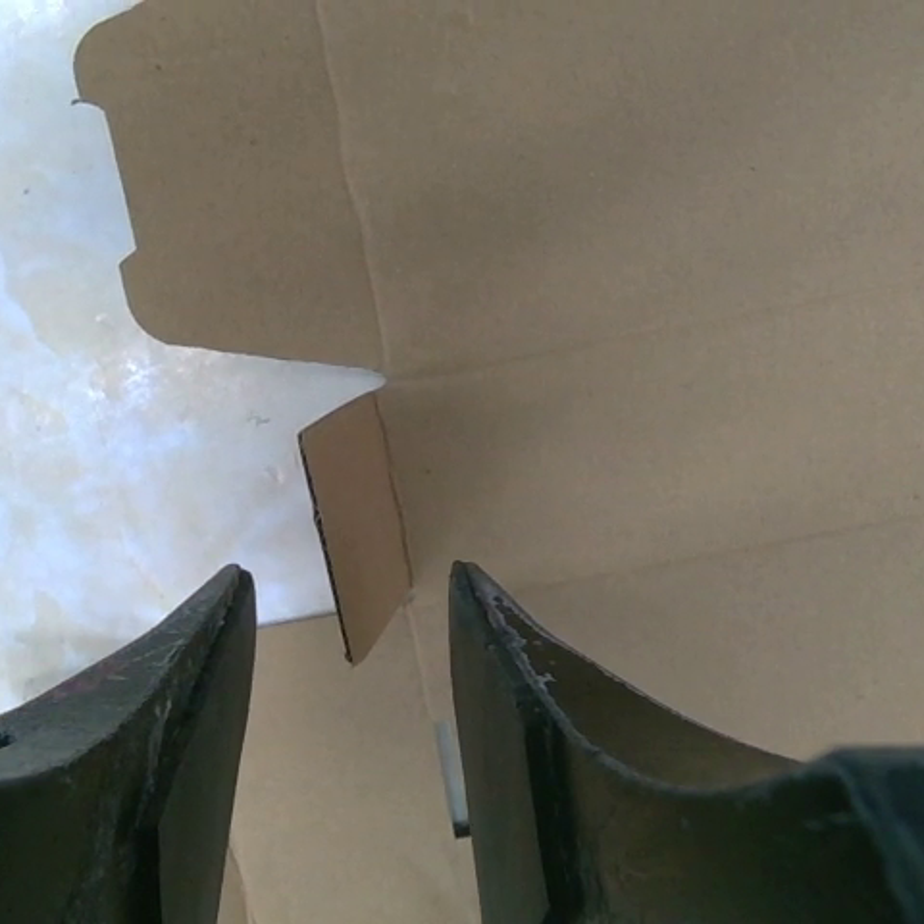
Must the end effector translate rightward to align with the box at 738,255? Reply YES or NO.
YES.

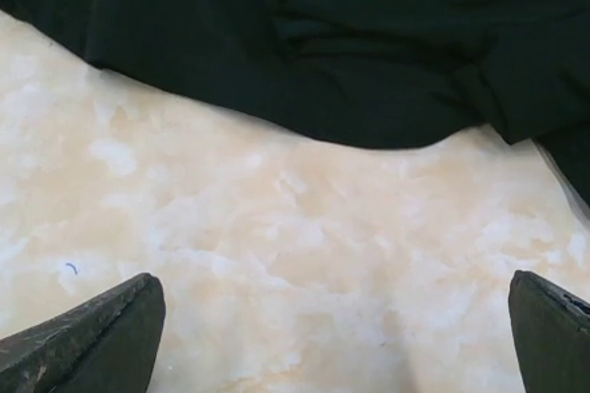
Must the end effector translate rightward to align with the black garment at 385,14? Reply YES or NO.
YES.

